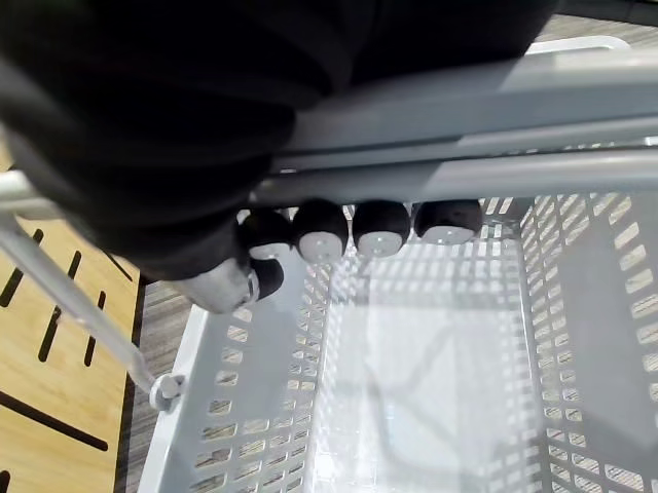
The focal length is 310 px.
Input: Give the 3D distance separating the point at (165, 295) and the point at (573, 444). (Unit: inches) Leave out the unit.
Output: 39.4
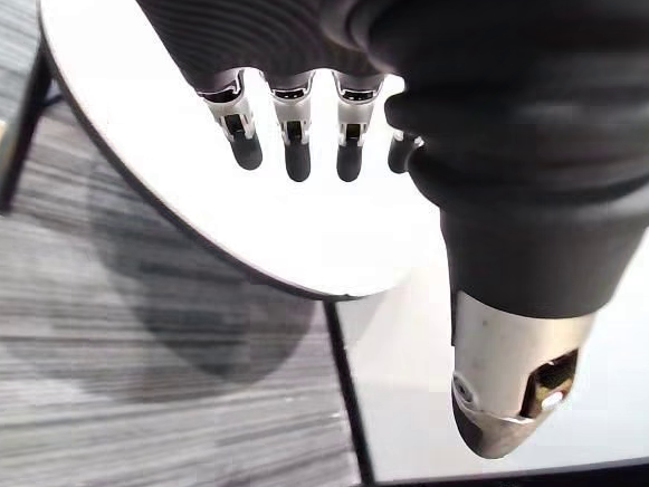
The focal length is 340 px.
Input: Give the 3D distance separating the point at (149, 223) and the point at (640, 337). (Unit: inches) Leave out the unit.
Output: 34.9
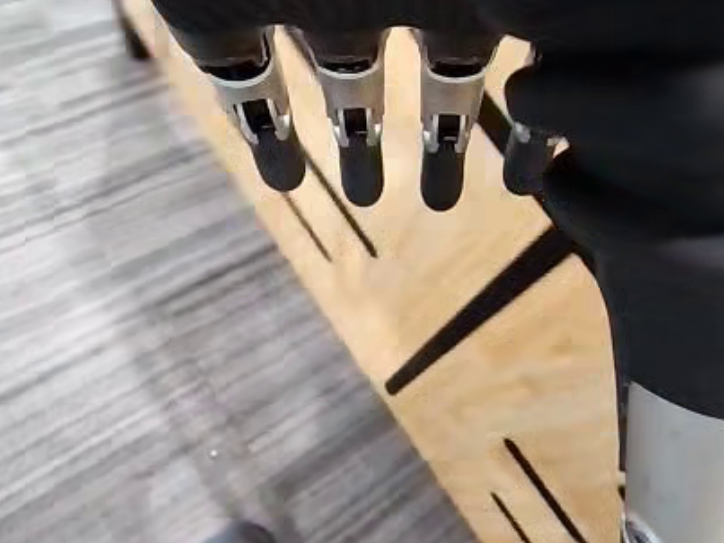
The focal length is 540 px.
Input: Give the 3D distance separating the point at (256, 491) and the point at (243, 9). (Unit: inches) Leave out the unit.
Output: 21.8
